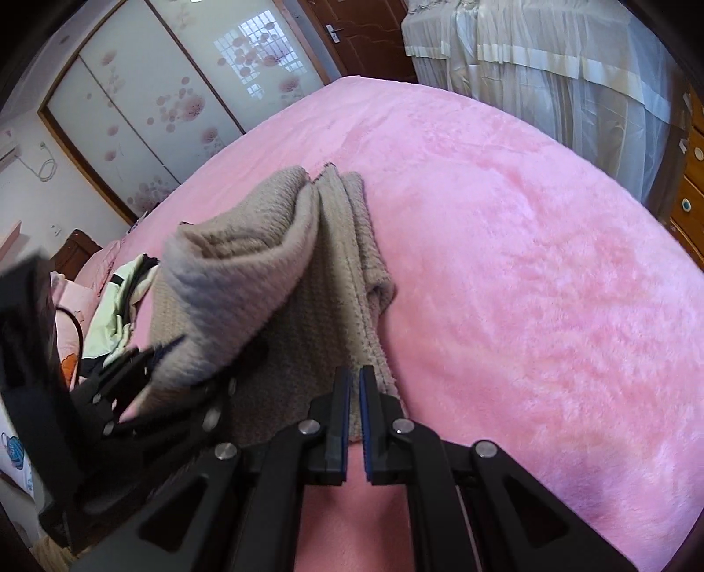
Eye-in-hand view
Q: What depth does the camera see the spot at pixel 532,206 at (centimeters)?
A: It's 18.0 centimeters away.
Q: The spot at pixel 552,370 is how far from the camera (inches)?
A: 4.5 inches, roughly.
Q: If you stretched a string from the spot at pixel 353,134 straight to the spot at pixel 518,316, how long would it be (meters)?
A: Looks like 0.413 meters.
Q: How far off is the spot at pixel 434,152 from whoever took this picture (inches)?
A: Roughly 10.7 inches from the viewpoint.
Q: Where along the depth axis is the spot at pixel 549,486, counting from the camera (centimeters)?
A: Approximately 8.3 centimeters.
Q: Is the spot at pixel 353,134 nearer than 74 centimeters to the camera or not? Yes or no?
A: Yes.
